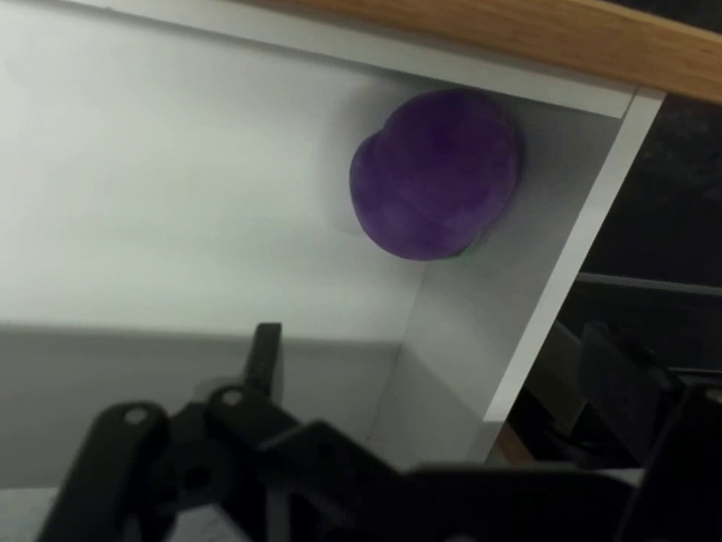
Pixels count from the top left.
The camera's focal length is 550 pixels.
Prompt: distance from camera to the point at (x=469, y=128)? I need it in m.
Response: 0.233 meters.

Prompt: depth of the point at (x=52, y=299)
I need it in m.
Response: 0.272 meters.

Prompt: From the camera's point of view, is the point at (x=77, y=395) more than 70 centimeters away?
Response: No.

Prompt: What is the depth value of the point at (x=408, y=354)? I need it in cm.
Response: 34.5 centimeters.

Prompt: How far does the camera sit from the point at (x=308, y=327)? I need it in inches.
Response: 12.9 inches.

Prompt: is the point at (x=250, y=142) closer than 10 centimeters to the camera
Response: No.

